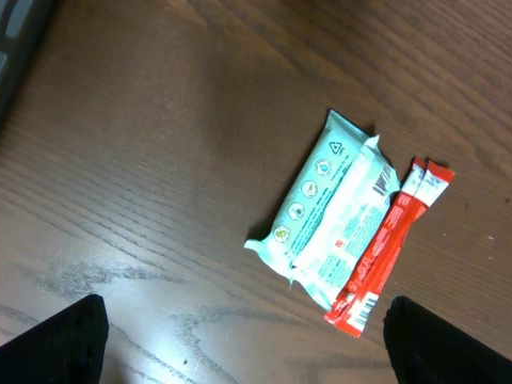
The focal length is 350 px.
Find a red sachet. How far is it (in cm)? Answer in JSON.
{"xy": [384, 251], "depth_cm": 27.2}
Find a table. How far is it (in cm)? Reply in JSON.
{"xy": [112, 160], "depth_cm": 25.5}
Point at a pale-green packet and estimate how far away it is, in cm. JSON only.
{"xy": [331, 208], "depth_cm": 25.3}
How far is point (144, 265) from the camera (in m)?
0.266
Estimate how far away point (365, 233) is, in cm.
25.8
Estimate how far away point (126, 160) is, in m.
0.256
